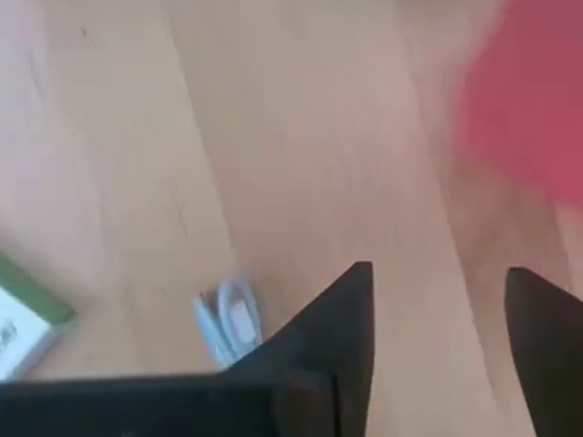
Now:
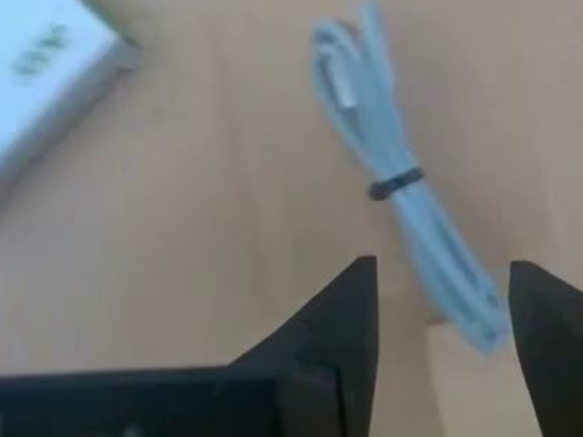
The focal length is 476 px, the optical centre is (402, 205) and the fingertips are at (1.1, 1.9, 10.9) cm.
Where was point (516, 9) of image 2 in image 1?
[354, 251]
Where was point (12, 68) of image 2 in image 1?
out of view
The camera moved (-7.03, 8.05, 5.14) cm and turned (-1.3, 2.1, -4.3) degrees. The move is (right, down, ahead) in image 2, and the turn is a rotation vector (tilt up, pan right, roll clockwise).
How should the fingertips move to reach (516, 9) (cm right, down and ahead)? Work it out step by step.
Match in image 1: (354, 251)
Lens distortion: small
Without the rotation = (354, 251) rotated by (1.3, -2.1, 4.3) degrees = (333, 236)
Disparity in y = 236 - 9 = 227 px
Pixels from centre = 236 - 205 = 31 px
Depth = (focal length * move down - pixels from centre * move ahead) / disparity = (476 * 8.05 - 31 * 5.14) / 227 = (3831.8 - 159.34) / 227 = 3672.46 / 227 = 16.2 cm
Right of the camera = (x - centre x) * depth / focal length = (516 - 402) * 16.2 / 476 = 3.9 cm
Down from the camera = (y - centre y) * depth / focal length = (9 - 205) * 16.2 / 476 = -6.7 cm
Offset = (right, down, depth) - fingertips = (3.9, -6.7, 16.2) - (1.1, 1.9, 10.9) = (2.8, -8.6, 5.3) cm
If I closed now, would that point be between the fingertips? no
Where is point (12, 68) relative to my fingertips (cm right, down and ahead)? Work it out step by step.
Match in image 1: out of view, so can't triangulate
Depth ~ 13.0 cm
Right of the camera ~ -10.8 cm
Down from the camera ~ -3.8 cm
Offset = (right, down, depth) - fingertips = (-10.8, -3.8, 13.0) - (1.1, 1.9, 10.9) = (-11.9, -5.7, 2.1) cm
If I closed now, would that point be between the fingertips? no
